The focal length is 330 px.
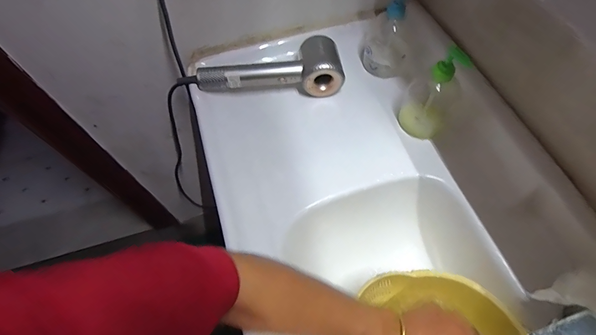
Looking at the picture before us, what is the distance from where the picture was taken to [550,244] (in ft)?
1.41

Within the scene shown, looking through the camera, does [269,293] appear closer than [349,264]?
Yes

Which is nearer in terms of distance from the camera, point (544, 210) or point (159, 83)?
point (544, 210)

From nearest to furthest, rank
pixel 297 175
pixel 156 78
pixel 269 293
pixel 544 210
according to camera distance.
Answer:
1. pixel 269 293
2. pixel 544 210
3. pixel 297 175
4. pixel 156 78

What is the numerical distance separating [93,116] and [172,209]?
1.385ft

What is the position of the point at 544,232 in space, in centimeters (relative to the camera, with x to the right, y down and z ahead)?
(34.3, 9.1, 44.0)

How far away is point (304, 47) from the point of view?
0.60 meters

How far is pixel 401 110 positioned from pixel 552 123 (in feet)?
0.74

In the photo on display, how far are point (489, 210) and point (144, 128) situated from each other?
743 millimetres

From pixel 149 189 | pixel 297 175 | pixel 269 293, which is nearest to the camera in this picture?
pixel 269 293

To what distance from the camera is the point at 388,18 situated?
0.56 m

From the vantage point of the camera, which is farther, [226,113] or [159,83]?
[159,83]

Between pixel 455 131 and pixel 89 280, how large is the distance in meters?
0.52

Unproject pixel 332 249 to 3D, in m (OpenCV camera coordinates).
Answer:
(0.056, 0.130, 0.528)

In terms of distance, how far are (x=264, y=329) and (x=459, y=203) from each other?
34.6 cm

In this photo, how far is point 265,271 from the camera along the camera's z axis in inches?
12.78

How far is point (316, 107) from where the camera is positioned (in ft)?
2.06

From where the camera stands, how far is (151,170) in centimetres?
93.9

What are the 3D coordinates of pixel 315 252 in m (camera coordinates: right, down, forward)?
(0.028, 0.134, 0.524)

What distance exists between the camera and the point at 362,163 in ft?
1.97

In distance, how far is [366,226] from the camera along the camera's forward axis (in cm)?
52.9

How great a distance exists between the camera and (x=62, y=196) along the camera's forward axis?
4.493ft

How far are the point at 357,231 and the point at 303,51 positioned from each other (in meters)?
0.33
